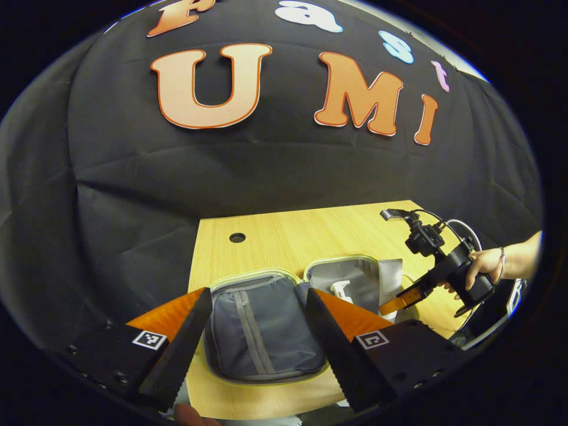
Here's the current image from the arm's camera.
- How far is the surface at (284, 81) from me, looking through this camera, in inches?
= 16.5
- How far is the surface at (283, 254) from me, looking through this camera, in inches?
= 23.3
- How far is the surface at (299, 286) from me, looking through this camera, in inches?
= 15.6
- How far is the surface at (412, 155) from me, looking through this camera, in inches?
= 28.2
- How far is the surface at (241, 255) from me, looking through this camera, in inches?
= 22.4
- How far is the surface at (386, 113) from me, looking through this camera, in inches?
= 20.9
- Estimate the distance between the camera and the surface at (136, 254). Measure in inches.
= 22.6
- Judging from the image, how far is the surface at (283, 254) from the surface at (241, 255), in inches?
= 5.2
